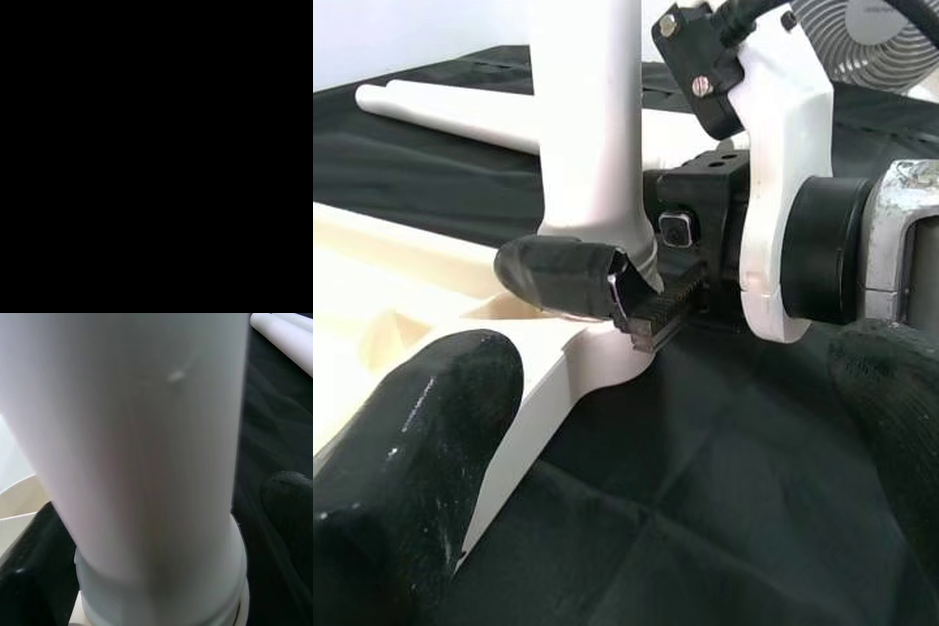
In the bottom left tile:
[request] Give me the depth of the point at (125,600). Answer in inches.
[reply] 2.5 inches
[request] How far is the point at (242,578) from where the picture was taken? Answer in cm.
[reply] 8.6 centimeters
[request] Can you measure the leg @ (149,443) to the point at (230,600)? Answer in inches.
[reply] 2.1 inches
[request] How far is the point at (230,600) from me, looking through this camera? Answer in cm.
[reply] 7.2 centimeters
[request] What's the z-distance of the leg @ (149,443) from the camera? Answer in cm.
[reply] 4.4 centimeters
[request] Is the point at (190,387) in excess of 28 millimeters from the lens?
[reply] yes
